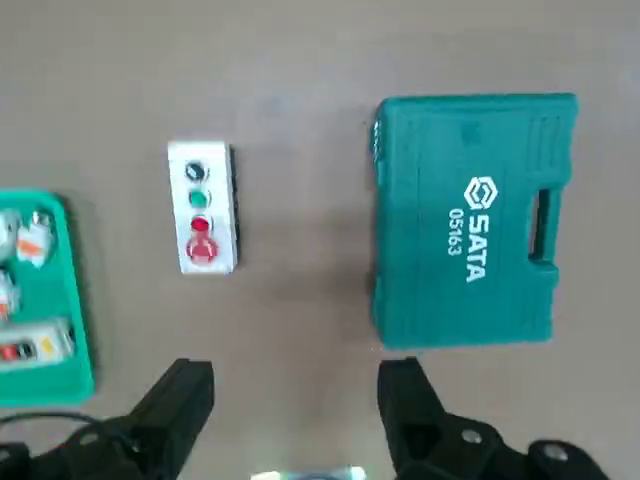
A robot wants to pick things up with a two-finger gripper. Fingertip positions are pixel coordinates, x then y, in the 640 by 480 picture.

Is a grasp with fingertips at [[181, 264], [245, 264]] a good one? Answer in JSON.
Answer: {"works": false, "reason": "off_balance"}

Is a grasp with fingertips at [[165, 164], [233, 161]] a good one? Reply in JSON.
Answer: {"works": false, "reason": "off_balance"}

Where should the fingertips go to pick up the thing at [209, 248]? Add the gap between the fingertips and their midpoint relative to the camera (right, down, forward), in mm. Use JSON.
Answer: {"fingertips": [[173, 228], [239, 223]], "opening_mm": 88, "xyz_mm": [-155, -24, 513]}

